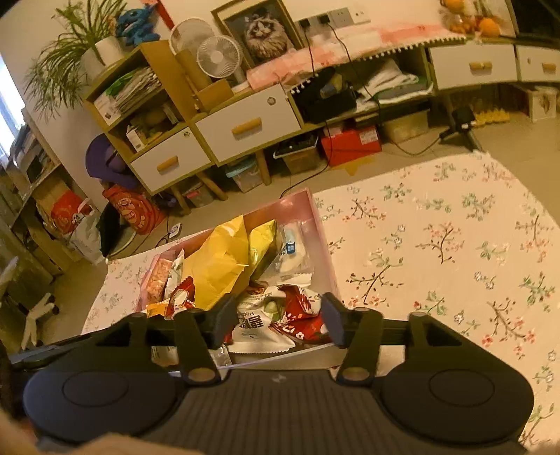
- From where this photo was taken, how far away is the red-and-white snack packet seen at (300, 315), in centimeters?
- It's about 18.3 centimeters away.
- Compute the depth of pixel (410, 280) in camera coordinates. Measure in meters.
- The depth is 0.221 meters.
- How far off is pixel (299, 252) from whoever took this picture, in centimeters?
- Its depth is about 24.5 centimeters.
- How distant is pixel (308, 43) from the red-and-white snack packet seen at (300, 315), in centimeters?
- Just about 112.5 centimeters.
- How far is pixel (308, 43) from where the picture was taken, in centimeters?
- Depth: 87.3 centimeters.
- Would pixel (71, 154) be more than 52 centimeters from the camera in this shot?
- Yes.
